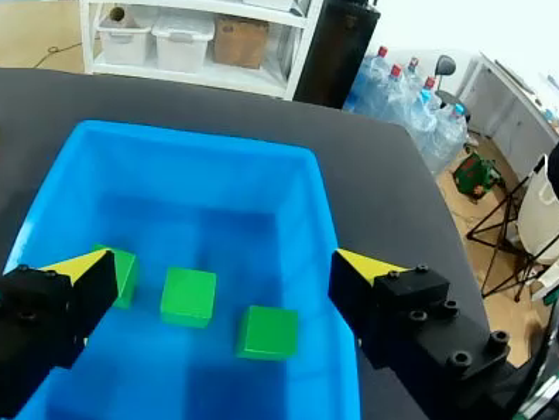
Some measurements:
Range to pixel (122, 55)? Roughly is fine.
Maybe 47 in.
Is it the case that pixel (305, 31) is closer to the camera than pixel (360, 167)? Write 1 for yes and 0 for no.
0
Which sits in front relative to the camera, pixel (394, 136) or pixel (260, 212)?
Pixel (260, 212) is closest.
